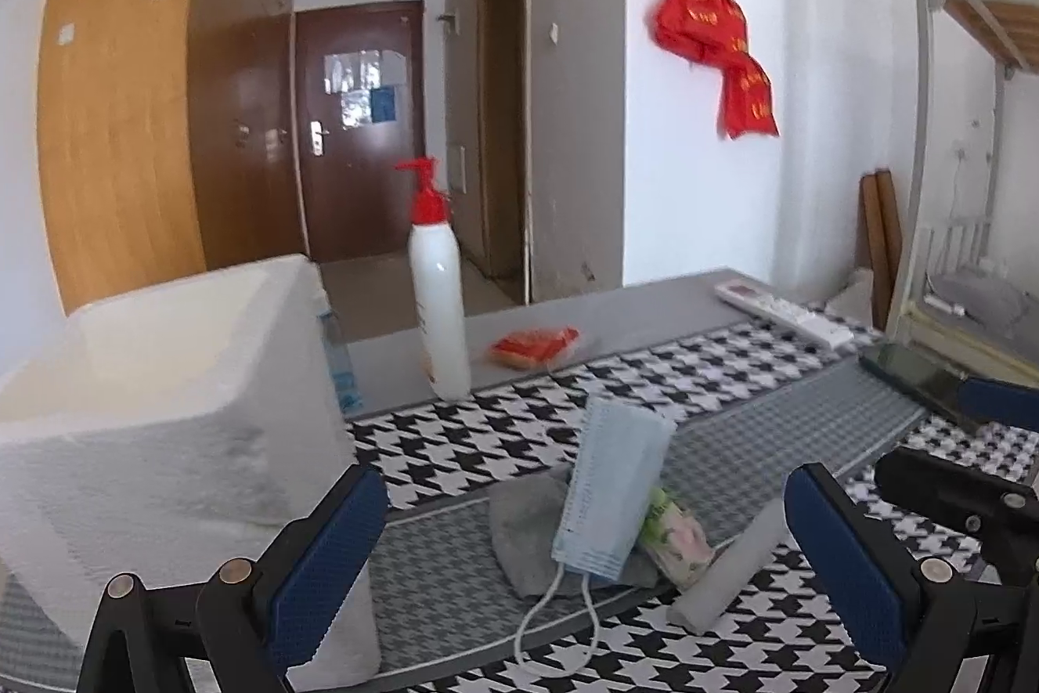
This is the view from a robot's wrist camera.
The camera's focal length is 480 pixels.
(1) Is the left half of the image free of the dark phone?
Solution: yes
(2) If you listed the objects in the order a Hebrew reader scans a line, which comes first, the blue face mask or the dark phone?
Solution: the dark phone
(3) If the photo were mistakenly rotated 180 degrees and then flipped top-to-bottom, which side of centre would the floral tissue pack be on, right or left?
Solution: left
(4) Facing the camera, which way do I nudge the blue face mask so it gets nearer the remote, my left or right?
Solution: left
(5) If a torch held at the camera lights two identical objects, which ends up lit more strongly, the dark phone or the grey foam roll?
Solution: the grey foam roll
(6) Measuring x from the photo's centre, increasing to the left, is the remote's horizontal error positive or negative?
Solution: negative
